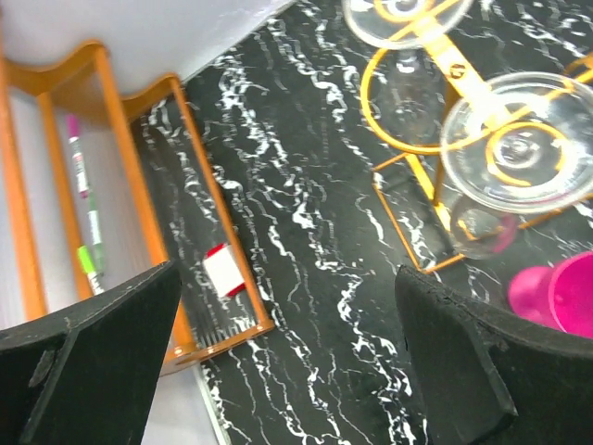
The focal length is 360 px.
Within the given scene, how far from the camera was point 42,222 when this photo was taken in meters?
0.491

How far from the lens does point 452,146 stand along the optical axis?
178 mm

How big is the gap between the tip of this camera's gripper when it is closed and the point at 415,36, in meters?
0.151

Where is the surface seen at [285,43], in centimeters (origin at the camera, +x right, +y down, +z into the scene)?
(-0.7, -31.0, 61.7)

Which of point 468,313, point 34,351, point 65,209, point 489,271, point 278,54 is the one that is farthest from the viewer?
point 278,54

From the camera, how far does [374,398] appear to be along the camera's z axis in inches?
19.06

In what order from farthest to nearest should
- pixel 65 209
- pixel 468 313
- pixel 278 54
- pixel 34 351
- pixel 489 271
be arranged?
pixel 278 54 → pixel 65 209 → pixel 489 271 → pixel 468 313 → pixel 34 351

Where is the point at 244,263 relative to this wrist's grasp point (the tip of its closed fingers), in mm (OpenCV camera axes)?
(-66, 39, 398)

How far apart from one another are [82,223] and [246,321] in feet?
0.895

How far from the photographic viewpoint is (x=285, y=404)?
52.1 cm

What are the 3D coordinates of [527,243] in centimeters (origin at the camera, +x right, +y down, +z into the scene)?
(30.1, 2.3, 45.5)

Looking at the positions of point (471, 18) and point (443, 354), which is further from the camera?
point (471, 18)

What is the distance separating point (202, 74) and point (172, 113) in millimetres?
90

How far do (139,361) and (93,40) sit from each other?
24.04 inches

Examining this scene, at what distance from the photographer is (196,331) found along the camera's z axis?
1.912ft

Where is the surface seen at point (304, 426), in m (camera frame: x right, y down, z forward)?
(0.021, 0.284, 0.508)

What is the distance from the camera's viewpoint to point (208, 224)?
23.89 inches

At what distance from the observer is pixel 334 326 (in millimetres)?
516

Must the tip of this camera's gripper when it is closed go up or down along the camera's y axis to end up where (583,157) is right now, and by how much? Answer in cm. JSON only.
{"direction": "up", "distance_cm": 4.9}

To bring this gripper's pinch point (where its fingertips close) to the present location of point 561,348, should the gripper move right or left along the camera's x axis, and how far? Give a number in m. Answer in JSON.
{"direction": "right", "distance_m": 0.051}

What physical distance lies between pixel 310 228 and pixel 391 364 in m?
0.220

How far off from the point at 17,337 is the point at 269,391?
510 millimetres

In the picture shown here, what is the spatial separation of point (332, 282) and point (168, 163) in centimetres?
36.4

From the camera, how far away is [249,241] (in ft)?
1.902

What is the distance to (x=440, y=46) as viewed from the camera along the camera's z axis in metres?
0.198

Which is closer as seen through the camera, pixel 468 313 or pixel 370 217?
pixel 468 313

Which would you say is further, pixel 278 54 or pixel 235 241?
pixel 278 54
